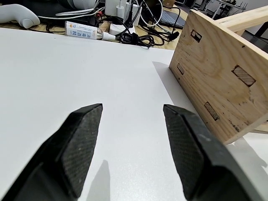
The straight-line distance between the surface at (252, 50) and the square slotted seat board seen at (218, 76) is 2.3 in.
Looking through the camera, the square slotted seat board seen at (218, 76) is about 8.6 in away.
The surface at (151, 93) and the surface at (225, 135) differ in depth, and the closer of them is the surface at (225, 135).
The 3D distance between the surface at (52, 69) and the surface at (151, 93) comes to 8.2 in.
